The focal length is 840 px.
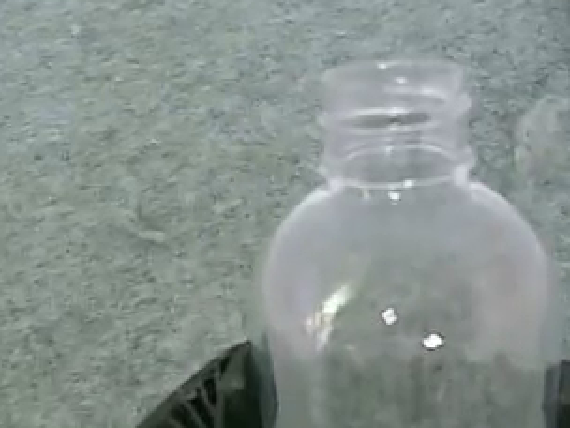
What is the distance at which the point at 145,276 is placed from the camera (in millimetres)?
314

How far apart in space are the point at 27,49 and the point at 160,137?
0.09 m

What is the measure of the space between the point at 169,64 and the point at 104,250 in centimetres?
10.0

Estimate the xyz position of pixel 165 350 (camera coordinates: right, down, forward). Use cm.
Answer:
(-3.9, 4.6, 29.5)

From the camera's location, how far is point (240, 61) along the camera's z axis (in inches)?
14.92

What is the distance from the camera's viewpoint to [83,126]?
1.208ft

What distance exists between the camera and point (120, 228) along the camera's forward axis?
330 millimetres

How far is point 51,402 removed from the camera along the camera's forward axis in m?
0.29

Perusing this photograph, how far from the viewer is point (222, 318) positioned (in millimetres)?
297

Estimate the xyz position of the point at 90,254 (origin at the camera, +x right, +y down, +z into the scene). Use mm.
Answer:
(-70, 15, 325)

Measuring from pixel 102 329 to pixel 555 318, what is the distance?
0.15m

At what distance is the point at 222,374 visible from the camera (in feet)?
0.42

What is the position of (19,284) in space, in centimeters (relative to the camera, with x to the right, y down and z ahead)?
(-9.3, 2.5, 32.2)

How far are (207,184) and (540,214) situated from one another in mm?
129

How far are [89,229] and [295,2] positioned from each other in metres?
0.15

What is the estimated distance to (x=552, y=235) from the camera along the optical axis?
0.29 metres

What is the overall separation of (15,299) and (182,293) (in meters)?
0.06

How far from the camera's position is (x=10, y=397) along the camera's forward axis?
0.29m
